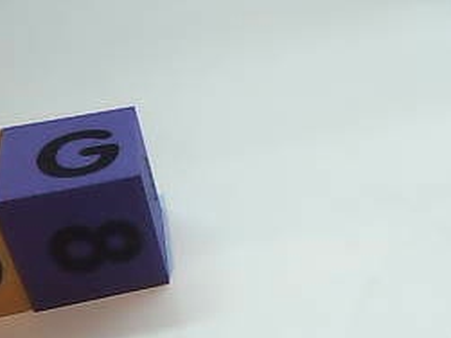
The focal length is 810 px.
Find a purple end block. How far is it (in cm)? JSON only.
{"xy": [76, 209], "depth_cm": 28.4}
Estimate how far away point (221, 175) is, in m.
0.37
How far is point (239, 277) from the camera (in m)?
0.31
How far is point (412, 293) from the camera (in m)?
0.30
